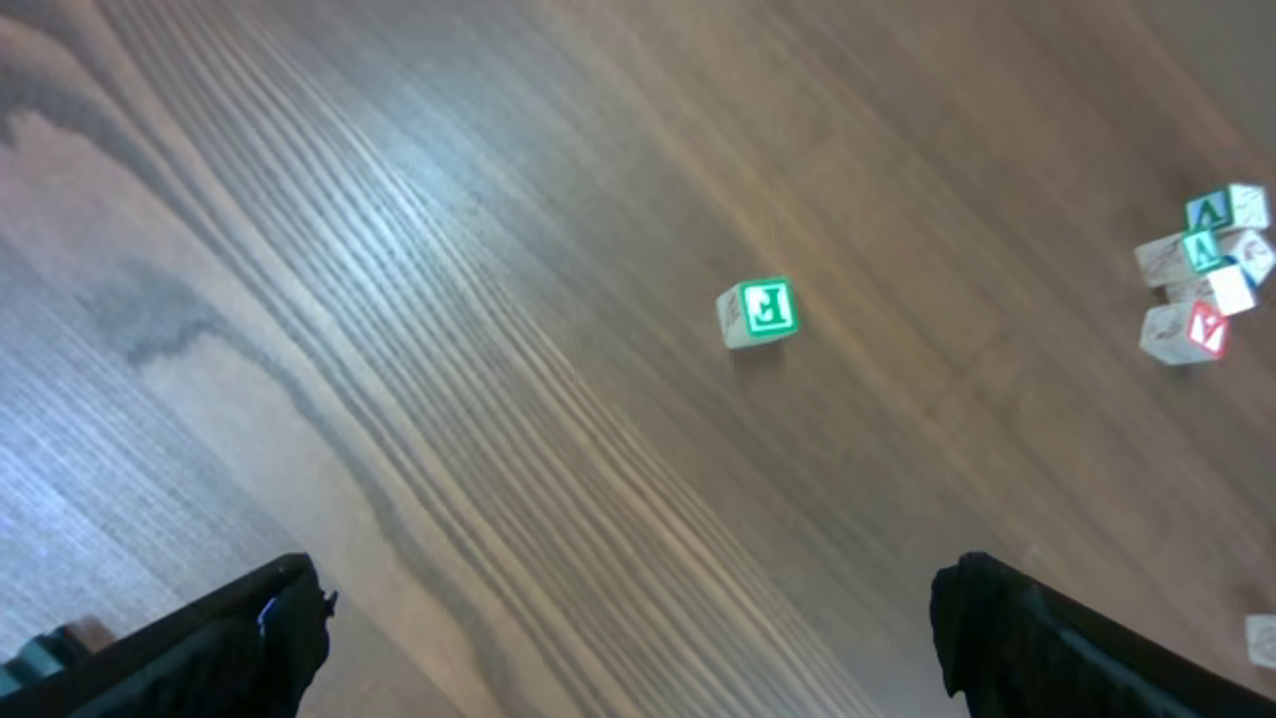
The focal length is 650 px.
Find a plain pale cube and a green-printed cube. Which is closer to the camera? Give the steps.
Plain pale cube: at (1221, 288), depth ≈ 41.2 cm
Green-printed cube: at (754, 306), depth ≈ 33.2 cm
Compare the depths: 33.2 < 41.2
Closer to the camera: green-printed cube
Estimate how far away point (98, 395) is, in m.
0.283
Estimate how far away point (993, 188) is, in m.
0.417
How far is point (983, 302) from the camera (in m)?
0.401
